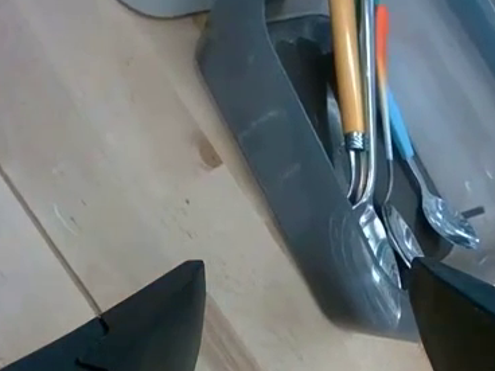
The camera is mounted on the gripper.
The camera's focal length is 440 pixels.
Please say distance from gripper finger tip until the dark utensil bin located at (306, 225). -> The gap is 9.5 cm.
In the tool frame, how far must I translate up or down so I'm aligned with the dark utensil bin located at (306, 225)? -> You'd move 2.3 cm down.
